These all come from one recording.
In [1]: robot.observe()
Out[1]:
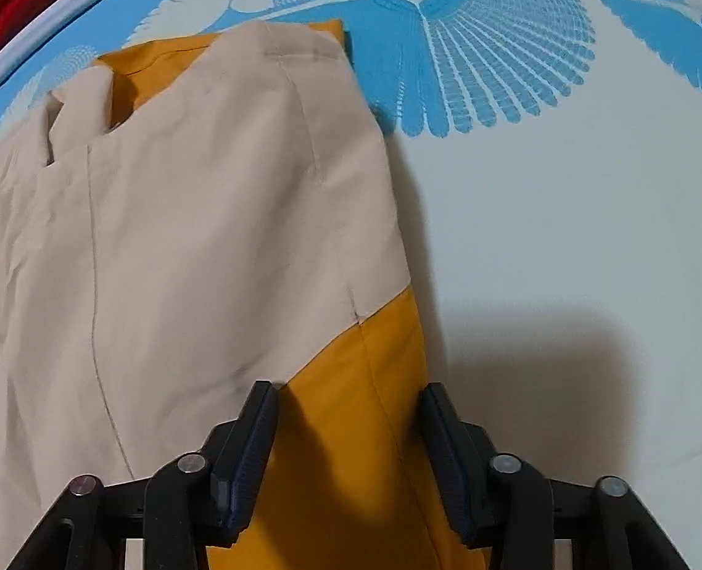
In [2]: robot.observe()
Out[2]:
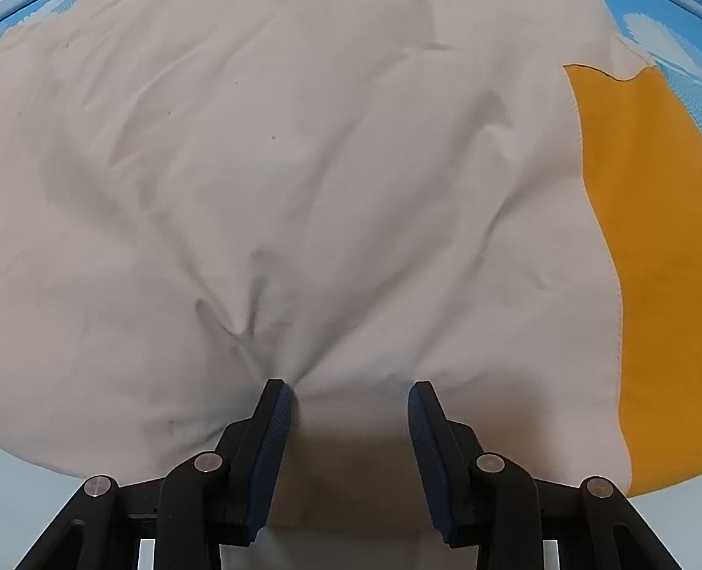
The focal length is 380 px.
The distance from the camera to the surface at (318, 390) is 12.2cm.
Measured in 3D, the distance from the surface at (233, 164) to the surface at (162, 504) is 10.2cm.
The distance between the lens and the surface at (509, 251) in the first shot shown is 16.2cm.
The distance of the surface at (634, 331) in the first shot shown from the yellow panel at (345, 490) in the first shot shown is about 14.6cm.
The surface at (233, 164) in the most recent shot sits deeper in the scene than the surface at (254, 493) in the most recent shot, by 3.8cm.
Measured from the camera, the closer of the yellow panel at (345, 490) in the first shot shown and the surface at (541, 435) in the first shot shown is the yellow panel at (345, 490) in the first shot shown.
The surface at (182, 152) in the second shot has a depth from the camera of 11.9cm.
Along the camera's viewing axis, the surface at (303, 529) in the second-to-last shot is 10.7cm out.
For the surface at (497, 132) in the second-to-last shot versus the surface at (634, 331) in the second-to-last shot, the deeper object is the surface at (497, 132) in the second-to-last shot.
